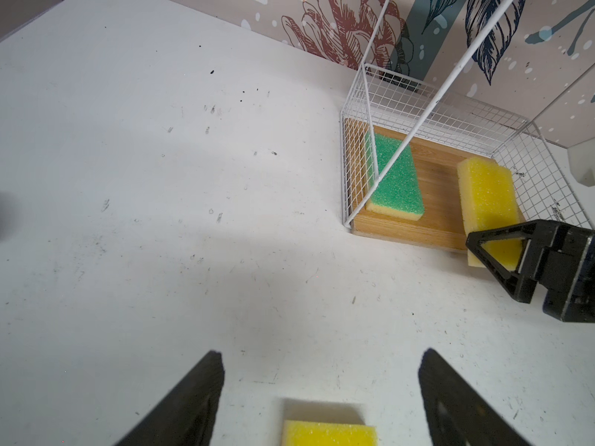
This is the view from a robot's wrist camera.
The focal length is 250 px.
(1) Suppose the image is cut down the middle and the two halves trade places. Would the yellow sponge located at <488, 203> then sit in the right-hand half?
Options: no | yes
Solution: no
(2) If this photo were printed on thin paper and held up to a light, would the yellow sponge located at <488, 203> look to the left or right of the green sponge located at <396, 200> when seen from the front?
Options: left | right
Solution: right
(3) Mirror this picture across its horizontal midline: is the green sponge located at <396, 200> now left or right of centre?
Options: left | right
Solution: right
